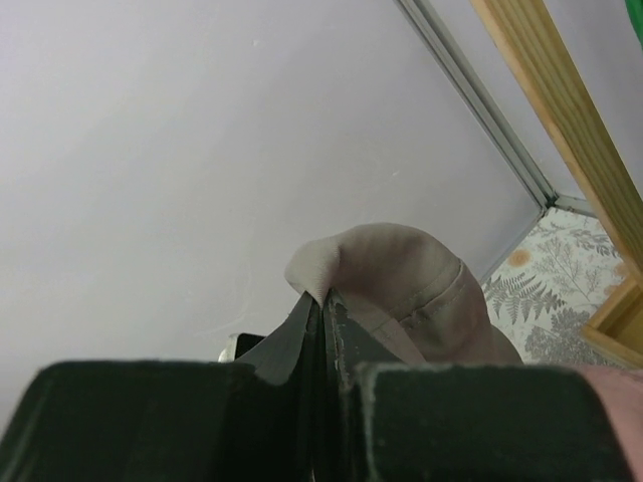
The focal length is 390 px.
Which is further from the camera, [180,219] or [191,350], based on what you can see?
[191,350]

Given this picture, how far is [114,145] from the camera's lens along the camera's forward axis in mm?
544

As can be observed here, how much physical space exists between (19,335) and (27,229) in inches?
6.37

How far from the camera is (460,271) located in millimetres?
173

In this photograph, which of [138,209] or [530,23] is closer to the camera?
[530,23]

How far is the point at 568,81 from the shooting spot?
0.363 meters

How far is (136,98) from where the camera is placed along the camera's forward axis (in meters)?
0.535

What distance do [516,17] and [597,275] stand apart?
0.458 metres

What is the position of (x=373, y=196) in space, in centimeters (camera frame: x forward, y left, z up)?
(69.2, -8.5, 8.7)

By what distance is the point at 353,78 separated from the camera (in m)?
0.617

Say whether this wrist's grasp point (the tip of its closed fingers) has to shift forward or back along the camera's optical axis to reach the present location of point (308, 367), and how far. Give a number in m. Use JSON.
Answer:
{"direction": "back", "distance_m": 0.067}

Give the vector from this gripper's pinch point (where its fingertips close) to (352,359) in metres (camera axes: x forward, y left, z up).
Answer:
(-0.069, -0.006, -0.005)

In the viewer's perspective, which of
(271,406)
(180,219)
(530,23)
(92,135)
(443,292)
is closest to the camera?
(271,406)

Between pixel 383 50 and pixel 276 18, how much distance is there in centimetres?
17.2

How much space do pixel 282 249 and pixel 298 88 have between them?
258 mm

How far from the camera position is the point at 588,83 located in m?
0.504

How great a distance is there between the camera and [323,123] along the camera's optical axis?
0.625 metres

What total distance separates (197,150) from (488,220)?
563 mm

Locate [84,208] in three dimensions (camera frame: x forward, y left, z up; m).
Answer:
(0.558, 0.344, 0.053)

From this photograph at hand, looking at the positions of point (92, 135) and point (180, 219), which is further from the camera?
point (180, 219)

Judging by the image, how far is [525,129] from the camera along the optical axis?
676 mm

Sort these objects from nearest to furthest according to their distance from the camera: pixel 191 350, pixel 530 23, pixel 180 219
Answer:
pixel 530 23
pixel 180 219
pixel 191 350

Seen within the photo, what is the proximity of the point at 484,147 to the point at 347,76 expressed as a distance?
29.8 cm

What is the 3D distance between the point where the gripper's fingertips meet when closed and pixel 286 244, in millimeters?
526

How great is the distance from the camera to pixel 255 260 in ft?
2.173

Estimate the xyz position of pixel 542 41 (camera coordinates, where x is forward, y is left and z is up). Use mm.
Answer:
(342, -191, 179)

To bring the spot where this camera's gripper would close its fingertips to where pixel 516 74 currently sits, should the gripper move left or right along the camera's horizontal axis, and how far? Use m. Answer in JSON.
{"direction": "right", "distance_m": 0.176}
